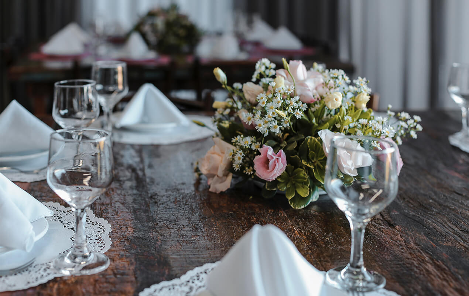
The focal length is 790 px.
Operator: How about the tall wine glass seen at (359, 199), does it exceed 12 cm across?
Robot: No.
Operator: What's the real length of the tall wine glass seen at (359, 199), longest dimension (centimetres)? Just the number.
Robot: 18
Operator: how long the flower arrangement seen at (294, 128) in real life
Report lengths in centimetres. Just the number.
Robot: 33
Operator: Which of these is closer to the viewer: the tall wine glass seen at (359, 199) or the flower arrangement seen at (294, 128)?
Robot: tall wine glass
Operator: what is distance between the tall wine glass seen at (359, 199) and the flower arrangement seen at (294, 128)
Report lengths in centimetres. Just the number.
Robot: 29
